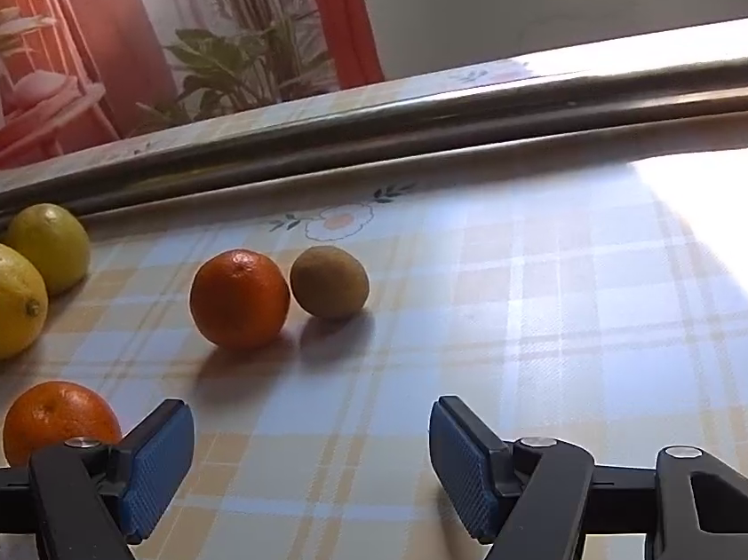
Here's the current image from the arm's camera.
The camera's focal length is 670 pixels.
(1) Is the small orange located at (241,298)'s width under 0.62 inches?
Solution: nope
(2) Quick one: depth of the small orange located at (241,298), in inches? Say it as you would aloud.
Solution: nine inches
